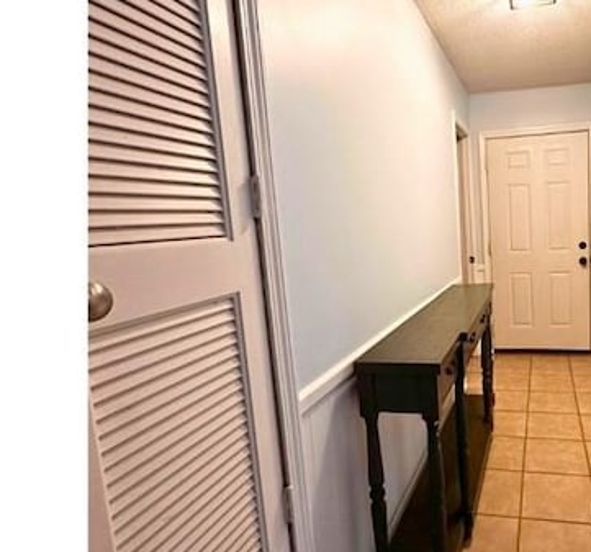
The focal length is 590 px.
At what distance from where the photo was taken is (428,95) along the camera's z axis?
3371 mm

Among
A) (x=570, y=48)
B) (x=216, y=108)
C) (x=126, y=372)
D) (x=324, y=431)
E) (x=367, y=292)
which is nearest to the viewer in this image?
(x=126, y=372)

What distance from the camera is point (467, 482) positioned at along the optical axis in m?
2.27

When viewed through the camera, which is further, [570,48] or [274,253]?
[570,48]

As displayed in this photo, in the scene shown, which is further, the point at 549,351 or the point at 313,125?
the point at 549,351

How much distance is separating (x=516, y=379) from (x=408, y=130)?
7.58ft

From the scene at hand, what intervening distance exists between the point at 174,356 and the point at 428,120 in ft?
8.94

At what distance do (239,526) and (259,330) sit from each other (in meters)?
0.40

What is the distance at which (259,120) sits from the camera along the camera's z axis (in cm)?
130

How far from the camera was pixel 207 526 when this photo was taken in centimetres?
106

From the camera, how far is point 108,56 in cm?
90

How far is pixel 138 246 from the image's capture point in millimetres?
928

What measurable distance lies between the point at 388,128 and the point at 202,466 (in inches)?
71.1

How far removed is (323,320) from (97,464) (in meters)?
0.91

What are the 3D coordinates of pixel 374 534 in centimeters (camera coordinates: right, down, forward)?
(26, 84, 188)

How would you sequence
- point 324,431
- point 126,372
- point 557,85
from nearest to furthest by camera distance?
point 126,372 < point 324,431 < point 557,85

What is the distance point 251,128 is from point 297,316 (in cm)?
47

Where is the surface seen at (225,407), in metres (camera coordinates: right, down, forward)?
(-0.14, 0.26, 1.15)

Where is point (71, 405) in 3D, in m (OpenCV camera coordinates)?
(-0.19, 0.11, 0.49)

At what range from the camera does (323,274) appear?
1657mm

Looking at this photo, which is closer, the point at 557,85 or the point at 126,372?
the point at 126,372

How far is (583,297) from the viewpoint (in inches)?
193

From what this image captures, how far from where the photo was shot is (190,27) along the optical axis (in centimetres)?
111
